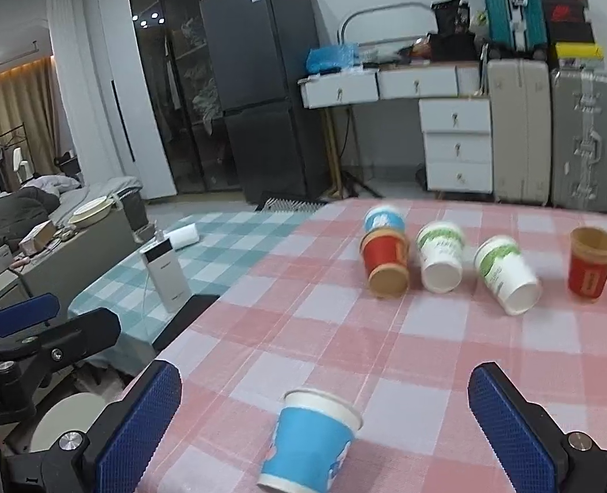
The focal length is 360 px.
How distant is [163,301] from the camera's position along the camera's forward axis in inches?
27.93

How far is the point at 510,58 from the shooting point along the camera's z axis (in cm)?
129.2

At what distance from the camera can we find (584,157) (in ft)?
4.009

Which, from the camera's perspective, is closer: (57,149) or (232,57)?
(232,57)

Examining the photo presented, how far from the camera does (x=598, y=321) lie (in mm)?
321

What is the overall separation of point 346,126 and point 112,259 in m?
1.767

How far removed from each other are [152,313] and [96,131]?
9.532 ft

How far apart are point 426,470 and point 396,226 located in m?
0.374

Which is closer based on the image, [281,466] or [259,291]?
[281,466]

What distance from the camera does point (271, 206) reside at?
2.203 meters

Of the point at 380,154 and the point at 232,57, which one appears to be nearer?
the point at 232,57

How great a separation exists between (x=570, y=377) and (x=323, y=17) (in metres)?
2.459

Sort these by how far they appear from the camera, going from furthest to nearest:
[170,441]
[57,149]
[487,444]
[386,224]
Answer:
[57,149] > [386,224] > [170,441] > [487,444]

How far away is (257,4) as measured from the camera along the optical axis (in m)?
1.673

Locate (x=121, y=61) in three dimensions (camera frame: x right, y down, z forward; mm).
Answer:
(-1598, -1624, 2471)

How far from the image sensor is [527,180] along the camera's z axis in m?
1.476

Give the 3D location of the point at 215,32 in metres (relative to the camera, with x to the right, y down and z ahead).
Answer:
(-0.568, -1.355, 1.887)

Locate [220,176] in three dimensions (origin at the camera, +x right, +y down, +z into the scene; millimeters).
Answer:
(-641, -541, 2628)

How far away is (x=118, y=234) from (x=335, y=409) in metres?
1.115

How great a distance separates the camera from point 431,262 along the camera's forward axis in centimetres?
44.1

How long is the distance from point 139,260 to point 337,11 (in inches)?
78.92

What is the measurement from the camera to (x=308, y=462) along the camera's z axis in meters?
0.224

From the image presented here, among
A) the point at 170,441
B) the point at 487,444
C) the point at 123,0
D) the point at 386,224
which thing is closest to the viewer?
the point at 487,444
